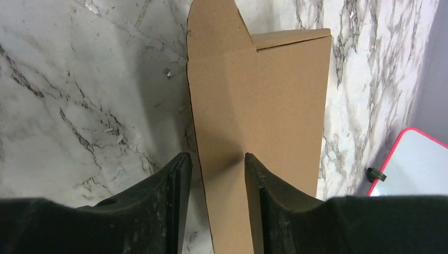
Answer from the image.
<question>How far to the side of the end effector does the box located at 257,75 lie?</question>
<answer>Roughly 2.5 centimeters to the right for the box located at 257,75.</answer>
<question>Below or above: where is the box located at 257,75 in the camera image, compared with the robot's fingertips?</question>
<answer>In the camera image, the box located at 257,75 is above the robot's fingertips.</answer>
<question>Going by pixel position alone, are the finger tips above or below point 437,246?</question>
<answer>The finger tips appear above point 437,246 in the camera image.</answer>
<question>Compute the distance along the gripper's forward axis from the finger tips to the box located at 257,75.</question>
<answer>Something like 3.5 centimeters.</answer>
